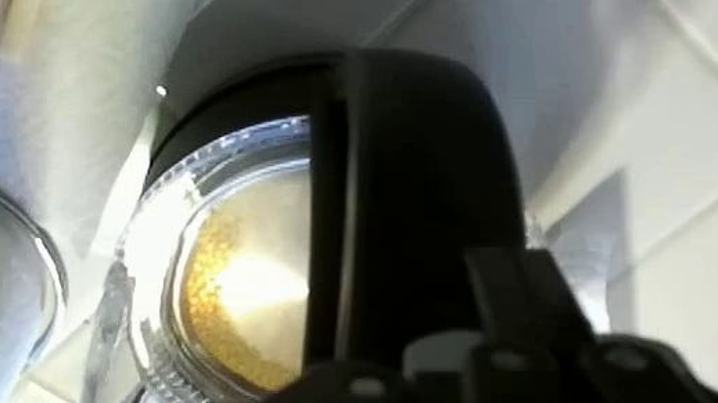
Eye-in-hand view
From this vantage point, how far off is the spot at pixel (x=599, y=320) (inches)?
It's 16in away.
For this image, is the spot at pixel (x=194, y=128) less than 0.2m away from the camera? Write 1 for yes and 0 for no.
0
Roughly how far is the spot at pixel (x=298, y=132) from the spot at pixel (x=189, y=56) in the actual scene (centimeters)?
7cm
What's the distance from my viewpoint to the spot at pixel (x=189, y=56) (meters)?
Close to 0.37m.
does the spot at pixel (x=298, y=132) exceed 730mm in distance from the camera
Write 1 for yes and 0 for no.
0
